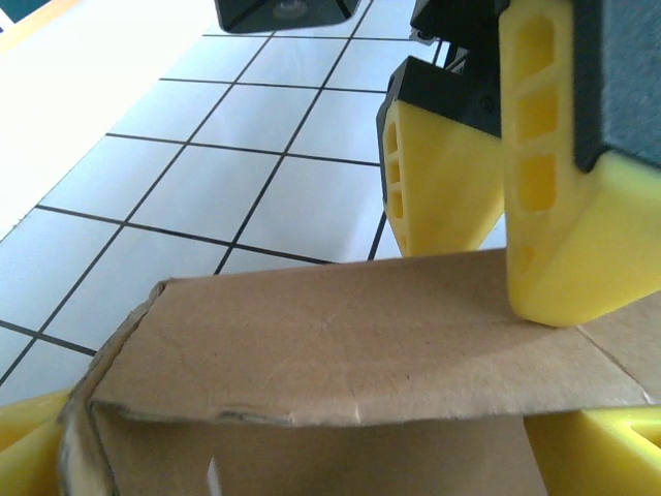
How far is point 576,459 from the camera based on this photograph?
0.248ft

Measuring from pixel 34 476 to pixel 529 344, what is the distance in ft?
0.285

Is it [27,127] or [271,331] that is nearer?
[271,331]

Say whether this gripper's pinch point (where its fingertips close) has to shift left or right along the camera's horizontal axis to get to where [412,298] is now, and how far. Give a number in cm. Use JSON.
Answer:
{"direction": "right", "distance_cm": 1.8}

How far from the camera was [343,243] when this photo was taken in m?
0.282

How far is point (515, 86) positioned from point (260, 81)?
1.299ft

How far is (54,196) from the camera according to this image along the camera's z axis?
1.173 feet

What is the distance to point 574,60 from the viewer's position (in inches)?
2.44

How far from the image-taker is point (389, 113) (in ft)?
0.463

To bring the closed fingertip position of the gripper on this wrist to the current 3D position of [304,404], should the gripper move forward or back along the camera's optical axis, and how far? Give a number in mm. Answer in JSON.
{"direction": "back", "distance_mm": 23}

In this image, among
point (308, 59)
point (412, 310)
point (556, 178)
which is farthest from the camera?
point (308, 59)

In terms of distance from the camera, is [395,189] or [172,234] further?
[172,234]

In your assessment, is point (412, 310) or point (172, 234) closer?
point (412, 310)

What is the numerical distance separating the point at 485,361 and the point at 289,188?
26.3 centimetres

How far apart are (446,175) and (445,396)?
0.085 metres

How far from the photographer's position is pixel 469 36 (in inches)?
4.89

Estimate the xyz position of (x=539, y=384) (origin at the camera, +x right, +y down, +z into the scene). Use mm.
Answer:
(37, 24, 71)

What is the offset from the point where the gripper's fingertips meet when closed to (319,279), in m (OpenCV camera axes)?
(-0.004, -0.027, 0.008)

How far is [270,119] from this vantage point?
38.3 cm

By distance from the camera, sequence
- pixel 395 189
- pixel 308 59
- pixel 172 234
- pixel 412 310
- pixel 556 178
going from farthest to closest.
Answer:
pixel 308 59
pixel 172 234
pixel 395 189
pixel 412 310
pixel 556 178

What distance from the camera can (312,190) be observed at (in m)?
0.317

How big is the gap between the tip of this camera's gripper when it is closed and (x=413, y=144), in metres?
0.084

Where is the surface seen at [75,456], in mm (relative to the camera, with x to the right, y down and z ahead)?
(-44, 36, 70)

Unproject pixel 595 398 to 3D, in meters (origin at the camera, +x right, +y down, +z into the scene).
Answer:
(0.045, 0.025, 0.069)

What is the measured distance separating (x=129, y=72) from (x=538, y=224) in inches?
18.21

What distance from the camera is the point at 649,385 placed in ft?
0.227
